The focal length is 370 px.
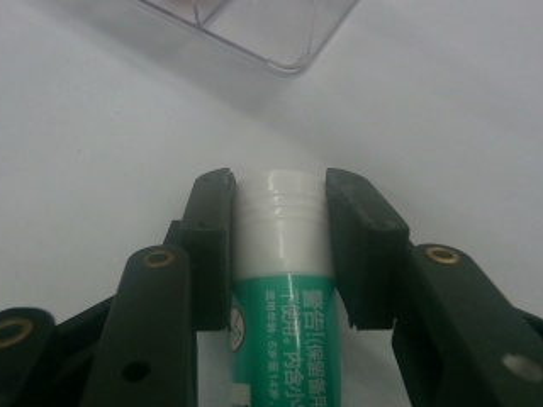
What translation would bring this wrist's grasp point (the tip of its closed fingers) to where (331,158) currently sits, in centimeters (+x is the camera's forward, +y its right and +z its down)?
(0.9, 1.7, -2.1)

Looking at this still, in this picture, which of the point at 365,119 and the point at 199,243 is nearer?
the point at 199,243

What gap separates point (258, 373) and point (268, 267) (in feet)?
0.064

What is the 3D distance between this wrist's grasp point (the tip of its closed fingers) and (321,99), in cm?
4.9

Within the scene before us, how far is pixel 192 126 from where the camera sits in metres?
0.123

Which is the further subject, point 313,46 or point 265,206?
point 313,46

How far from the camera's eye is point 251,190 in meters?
0.081

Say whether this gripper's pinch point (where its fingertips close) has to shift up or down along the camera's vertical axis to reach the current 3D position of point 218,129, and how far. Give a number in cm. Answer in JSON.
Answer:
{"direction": "up", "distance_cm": 3.1}

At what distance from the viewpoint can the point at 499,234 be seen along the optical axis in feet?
0.376

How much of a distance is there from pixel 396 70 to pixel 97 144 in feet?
0.356

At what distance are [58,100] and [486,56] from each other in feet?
0.515

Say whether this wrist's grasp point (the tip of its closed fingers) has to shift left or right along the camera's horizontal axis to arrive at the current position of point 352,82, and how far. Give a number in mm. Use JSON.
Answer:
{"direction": "right", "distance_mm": 26}

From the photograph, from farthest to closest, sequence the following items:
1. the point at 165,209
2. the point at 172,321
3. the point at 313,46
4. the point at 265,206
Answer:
the point at 313,46
the point at 165,209
the point at 265,206
the point at 172,321

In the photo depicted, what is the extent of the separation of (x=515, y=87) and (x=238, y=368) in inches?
5.37

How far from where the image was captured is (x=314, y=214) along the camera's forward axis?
8.0 cm

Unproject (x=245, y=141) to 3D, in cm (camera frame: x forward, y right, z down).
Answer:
(12.2, -0.9, -2.1)

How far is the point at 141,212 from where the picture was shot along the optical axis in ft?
0.364

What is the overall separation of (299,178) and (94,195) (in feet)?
0.225

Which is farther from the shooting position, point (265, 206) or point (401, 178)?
point (401, 178)

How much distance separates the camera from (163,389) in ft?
0.146

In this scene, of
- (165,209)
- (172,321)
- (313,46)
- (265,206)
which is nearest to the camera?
(172,321)

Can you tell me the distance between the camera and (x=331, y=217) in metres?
0.082

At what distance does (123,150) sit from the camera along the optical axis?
119mm

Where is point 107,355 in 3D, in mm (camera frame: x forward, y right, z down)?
(49, -22, 21)

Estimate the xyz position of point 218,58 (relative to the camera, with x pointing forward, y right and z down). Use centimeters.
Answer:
(13.5, -2.0, -5.4)

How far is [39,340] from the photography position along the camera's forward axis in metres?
0.052

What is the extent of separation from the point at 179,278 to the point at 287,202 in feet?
0.091
